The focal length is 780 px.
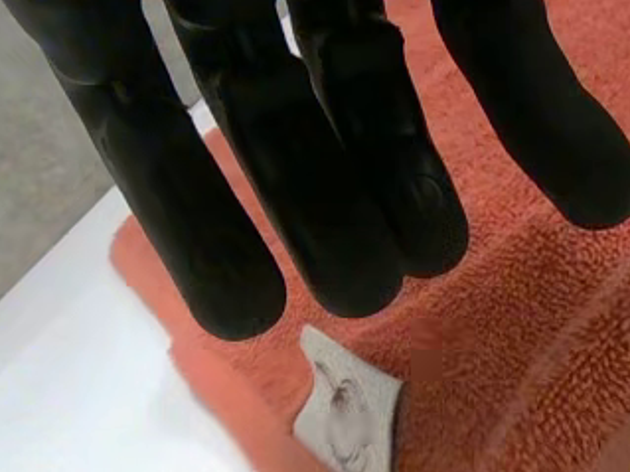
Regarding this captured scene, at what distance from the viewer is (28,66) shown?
1.962 feet

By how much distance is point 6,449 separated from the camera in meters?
0.365

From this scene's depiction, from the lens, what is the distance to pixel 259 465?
224 millimetres

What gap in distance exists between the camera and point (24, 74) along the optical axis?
1.963 feet

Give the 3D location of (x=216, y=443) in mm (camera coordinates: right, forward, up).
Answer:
(-31, 250, -66)

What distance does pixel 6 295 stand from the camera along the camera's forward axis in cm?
60.4

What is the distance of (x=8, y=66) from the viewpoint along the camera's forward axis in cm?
59.4

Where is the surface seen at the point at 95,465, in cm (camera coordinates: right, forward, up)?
(-8.1, 29.6, -8.6)

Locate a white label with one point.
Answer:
(348,417)

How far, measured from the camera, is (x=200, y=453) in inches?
9.90

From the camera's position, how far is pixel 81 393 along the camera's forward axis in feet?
1.166
